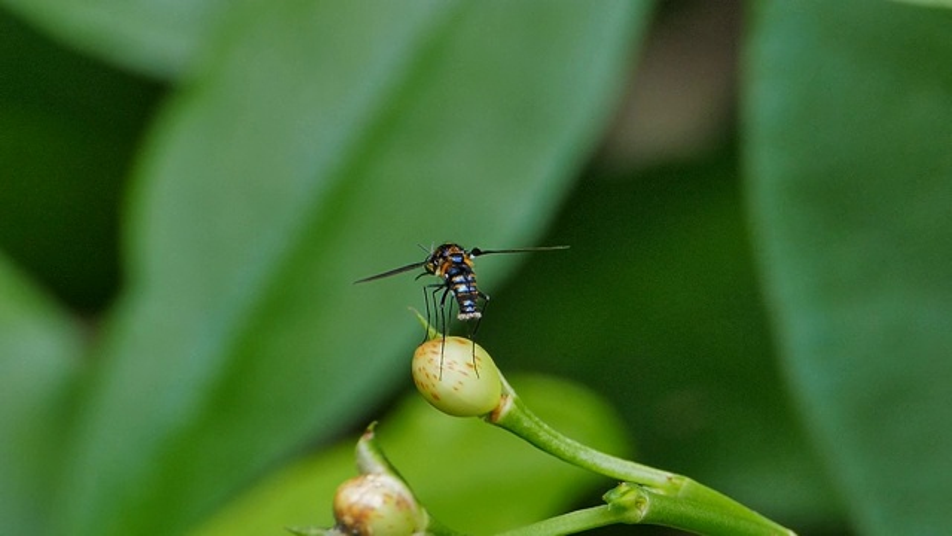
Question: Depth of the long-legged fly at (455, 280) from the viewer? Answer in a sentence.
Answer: That's 0.118 meters.

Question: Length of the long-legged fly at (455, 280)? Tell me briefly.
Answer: Estimated 0.013 meters.

